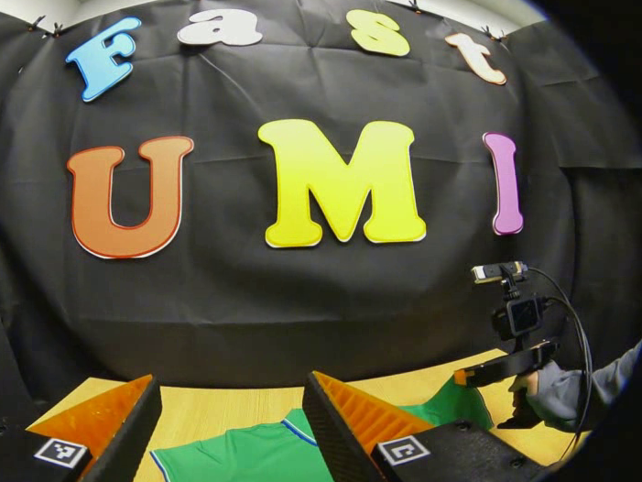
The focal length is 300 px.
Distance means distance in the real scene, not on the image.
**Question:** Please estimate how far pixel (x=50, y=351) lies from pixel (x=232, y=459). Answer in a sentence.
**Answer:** I get 22.3 in.

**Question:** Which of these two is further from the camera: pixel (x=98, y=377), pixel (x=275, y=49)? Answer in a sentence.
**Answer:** I think pixel (x=275, y=49).

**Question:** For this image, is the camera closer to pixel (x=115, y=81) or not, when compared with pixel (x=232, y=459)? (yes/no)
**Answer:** No.

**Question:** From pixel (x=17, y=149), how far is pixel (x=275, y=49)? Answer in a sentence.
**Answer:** The distance is about 31.2 in.

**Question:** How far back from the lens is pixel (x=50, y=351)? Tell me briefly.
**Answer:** Estimated at 17.4 in.

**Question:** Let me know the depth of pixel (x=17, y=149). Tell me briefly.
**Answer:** Close to 16.7 in.

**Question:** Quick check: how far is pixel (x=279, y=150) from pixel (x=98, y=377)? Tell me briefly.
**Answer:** Around 29.5 in.

